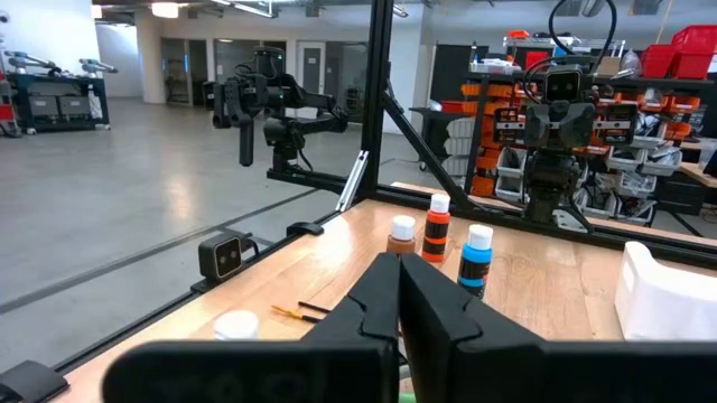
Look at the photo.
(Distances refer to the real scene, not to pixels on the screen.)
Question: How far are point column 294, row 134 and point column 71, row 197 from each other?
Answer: 2.67m

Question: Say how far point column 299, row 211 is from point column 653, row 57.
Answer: 2.28m

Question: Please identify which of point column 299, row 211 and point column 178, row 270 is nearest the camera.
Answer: Point column 178, row 270

